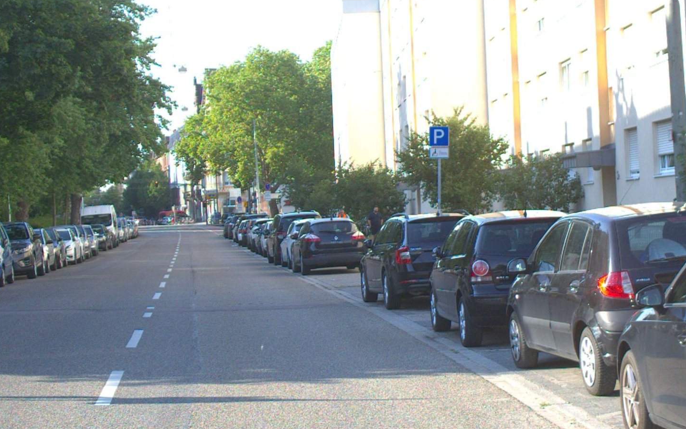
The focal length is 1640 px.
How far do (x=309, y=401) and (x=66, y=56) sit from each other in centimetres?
2984

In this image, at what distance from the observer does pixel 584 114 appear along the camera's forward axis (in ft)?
176

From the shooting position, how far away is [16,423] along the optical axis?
41.8 feet

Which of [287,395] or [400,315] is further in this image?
[400,315]

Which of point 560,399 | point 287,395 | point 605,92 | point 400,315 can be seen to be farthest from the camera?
point 605,92

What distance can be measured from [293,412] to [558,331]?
2536 mm

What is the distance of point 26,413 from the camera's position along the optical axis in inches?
529

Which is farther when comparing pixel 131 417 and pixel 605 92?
pixel 605 92

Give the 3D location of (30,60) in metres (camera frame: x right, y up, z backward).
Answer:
(-8.55, 4.19, -44.77)

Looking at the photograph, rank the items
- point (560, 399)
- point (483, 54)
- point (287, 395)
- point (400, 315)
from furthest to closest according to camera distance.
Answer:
point (483, 54), point (400, 315), point (287, 395), point (560, 399)

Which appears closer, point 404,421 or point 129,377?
point 404,421

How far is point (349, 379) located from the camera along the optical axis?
16.1 metres

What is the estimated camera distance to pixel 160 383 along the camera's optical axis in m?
15.9

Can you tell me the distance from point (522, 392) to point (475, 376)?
5.12ft

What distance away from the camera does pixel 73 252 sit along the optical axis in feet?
186

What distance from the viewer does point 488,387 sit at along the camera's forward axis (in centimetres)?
1497

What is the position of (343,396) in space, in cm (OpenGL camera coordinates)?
(1, -162, -1467)

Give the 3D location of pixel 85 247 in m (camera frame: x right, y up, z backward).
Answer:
(-9.79, -1.24, -62.06)

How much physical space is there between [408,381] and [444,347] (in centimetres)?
408

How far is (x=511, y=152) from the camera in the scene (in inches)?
2394

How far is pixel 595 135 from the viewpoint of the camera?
51.7 meters

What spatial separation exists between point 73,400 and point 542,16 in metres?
50.8

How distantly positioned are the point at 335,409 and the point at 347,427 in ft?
3.71
